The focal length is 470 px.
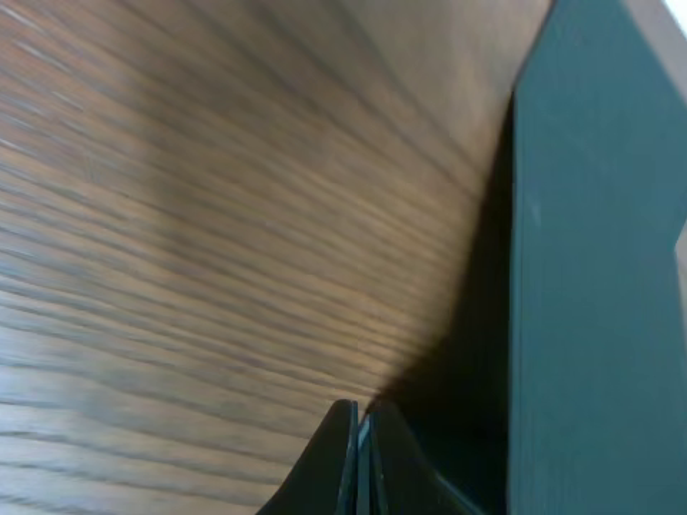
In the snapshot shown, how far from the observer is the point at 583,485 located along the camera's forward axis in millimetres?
175

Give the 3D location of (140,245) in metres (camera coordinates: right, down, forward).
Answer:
(-0.065, -0.004, 0.151)

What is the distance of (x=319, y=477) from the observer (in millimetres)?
62

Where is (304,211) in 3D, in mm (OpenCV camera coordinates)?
(-15, -17, 176)

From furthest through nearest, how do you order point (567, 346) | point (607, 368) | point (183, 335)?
point (607, 368)
point (567, 346)
point (183, 335)

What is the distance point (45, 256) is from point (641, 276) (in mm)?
293

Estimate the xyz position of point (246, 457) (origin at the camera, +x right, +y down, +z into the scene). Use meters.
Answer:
(-0.039, 0.080, 0.187)

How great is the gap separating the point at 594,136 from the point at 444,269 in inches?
4.65

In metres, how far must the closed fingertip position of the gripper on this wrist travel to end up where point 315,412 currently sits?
0.110

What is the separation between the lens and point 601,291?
0.737 feet

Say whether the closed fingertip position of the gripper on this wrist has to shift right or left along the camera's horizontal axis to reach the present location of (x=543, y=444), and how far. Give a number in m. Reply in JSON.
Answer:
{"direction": "right", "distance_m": 0.070}

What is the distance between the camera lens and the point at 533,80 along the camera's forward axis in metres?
0.216

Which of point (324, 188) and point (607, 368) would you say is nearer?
point (324, 188)

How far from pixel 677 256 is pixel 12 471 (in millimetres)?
398

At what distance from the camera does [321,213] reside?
17.9 cm

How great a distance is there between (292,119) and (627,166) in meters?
0.213

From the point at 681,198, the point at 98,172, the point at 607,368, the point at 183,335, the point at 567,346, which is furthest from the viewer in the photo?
the point at 681,198

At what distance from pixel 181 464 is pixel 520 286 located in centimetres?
14.4

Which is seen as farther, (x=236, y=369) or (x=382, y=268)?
(x=382, y=268)

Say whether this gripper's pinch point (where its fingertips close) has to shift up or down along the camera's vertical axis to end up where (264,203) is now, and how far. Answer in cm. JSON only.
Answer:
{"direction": "up", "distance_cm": 5.3}

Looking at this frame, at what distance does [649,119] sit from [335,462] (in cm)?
29.8

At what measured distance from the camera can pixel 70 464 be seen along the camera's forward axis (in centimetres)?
15.5

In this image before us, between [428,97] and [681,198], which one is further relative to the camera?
[681,198]

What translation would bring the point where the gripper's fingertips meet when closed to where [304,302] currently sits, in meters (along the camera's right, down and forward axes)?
(-0.018, -0.016, 0.089)

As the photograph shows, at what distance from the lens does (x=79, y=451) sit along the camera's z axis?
6.11 inches

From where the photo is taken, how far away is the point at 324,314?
0.190 m

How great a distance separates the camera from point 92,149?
13.8cm
